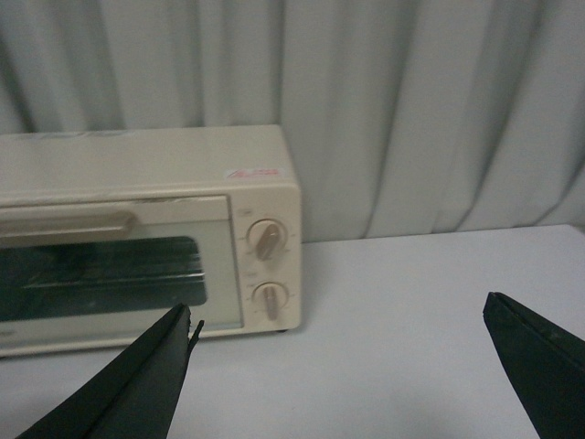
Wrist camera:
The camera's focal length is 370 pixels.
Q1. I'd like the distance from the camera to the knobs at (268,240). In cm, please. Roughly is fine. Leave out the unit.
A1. 33

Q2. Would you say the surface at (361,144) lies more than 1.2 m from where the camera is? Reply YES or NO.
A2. NO.

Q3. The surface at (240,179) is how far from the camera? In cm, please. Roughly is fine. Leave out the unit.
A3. 33

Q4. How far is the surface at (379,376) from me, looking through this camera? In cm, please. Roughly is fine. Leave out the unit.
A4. 38

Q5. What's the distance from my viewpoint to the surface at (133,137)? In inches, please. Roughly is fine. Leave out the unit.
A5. 17

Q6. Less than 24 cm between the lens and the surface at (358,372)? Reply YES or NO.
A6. NO.

